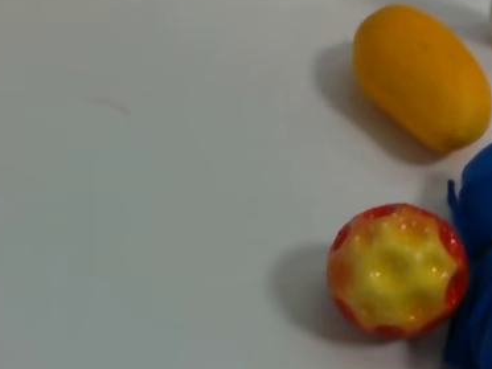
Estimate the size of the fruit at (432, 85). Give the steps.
Actual size ≈ 10.8 cm
Edges: (366, 19), (482, 135)
Size in the image = √((482 − 366)² + (135 − 19)²) = 164 px
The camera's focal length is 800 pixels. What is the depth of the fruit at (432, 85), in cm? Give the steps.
Depth = focal length × actual size / size in the image = 800 × 10.8 / 164 = 52.7 cm
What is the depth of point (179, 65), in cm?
58.8
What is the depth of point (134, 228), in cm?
48.9
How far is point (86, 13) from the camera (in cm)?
62.7
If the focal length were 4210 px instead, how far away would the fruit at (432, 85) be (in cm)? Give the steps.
Depth = focal length × actual size / size in the image = 4210 × 10.8 / 164 = 277.2 cm
